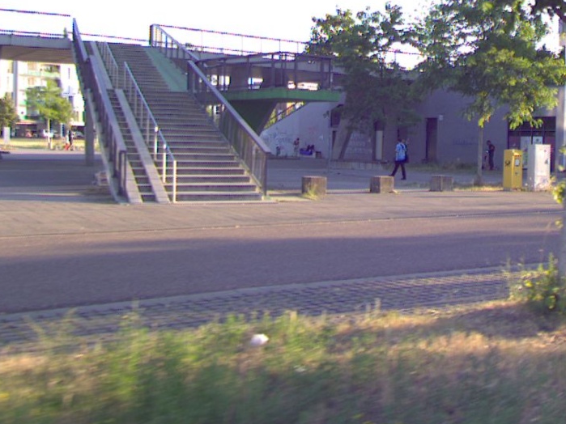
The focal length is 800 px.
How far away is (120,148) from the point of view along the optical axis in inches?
741

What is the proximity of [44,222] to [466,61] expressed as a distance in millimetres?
16759

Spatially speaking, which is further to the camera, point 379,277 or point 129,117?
point 129,117

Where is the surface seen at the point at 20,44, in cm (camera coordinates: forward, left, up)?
(4144, 1319, 818)

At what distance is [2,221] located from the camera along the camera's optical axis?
47.5 ft

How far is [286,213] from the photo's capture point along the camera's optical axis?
654 inches

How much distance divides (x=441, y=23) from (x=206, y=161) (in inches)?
443

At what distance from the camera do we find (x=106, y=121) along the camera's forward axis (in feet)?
74.8

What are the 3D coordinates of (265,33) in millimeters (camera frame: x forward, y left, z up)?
(46991, 946, 10130)

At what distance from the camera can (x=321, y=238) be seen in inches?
523

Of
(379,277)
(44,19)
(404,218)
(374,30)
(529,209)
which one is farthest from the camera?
(374,30)

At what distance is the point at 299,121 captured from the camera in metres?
68.6

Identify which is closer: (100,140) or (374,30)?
(100,140)

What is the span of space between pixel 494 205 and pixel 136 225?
9.00 metres

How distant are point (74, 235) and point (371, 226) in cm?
533

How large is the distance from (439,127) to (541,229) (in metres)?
38.5

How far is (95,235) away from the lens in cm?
1309

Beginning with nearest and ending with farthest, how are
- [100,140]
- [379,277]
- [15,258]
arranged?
[379,277] → [15,258] → [100,140]

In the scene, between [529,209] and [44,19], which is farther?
[44,19]

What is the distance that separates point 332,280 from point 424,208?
9.13 metres

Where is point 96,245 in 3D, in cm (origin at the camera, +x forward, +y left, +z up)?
(1189, 265, -45)

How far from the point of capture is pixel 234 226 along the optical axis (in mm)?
14644

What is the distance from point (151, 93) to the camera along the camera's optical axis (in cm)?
2844
